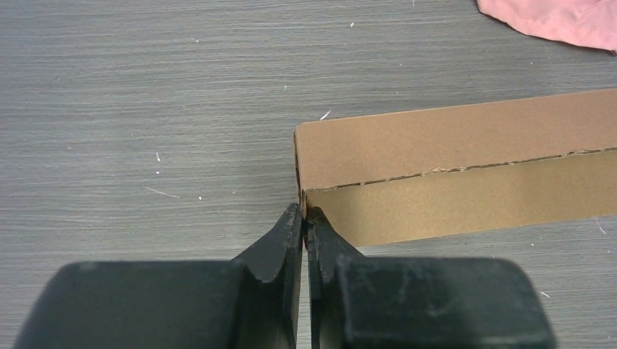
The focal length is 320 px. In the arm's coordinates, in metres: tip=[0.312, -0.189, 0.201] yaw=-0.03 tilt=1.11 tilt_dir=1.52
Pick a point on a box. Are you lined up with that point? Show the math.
Box: pixel (476, 193)
Spot straight below the gripper: (300, 234)
Error right in the image ≈ 0.089 m
Error up in the image ≈ 0.011 m
Image right, in the arm's axes = (cos(yaw), sin(yaw)) = (cos(-0.03), sin(-0.03)) = (1.000, -0.030)
Image up, in the arm's axes = (-sin(yaw), cos(yaw)) = (0.030, 1.000)
Move = error right × image right + error up × image up = 0.089 × (1.000, -0.030) + 0.011 × (0.030, 1.000) = (0.089, 0.008) m
New position = tip + move = (0.312, -0.189) + (0.089, 0.008) = (0.401, -0.181) m
Length of the move = √(0.089² + 0.008²) = 0.089 m
Lined up (within 0.02 m)? 0.089 ≥ 0.02, so no
